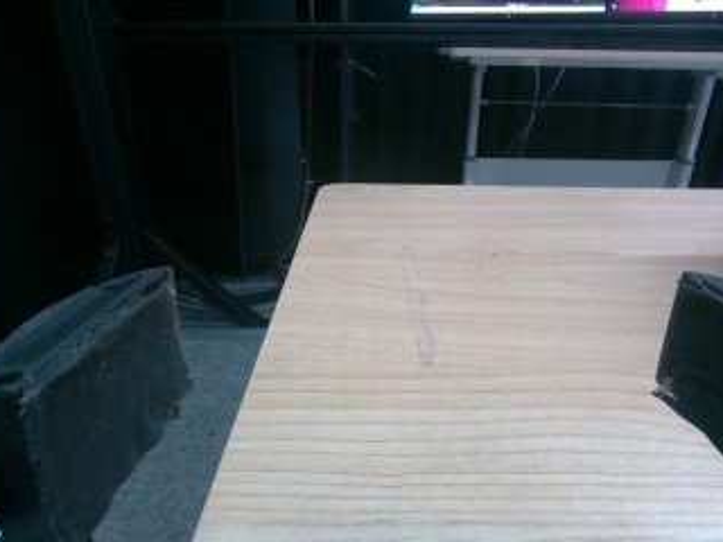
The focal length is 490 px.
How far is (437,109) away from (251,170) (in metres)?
0.489

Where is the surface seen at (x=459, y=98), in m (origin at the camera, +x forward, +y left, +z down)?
(1.125, -0.228, -0.399)

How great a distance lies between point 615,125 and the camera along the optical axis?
1146mm

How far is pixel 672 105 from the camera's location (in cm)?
111.3

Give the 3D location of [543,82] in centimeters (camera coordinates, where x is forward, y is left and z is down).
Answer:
(112.2, -42.3, -43.8)

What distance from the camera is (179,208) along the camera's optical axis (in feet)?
4.293

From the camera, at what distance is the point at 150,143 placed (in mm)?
1227

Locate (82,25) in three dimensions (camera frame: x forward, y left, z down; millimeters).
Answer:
(721, 405, -357)

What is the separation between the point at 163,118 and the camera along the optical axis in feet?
3.946

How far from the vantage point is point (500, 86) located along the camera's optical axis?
3.711ft

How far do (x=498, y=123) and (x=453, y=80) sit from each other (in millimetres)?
153

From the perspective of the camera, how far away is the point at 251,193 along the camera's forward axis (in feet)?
4.236

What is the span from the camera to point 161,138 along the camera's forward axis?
122.2 centimetres

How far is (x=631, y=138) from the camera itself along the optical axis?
115.2 centimetres
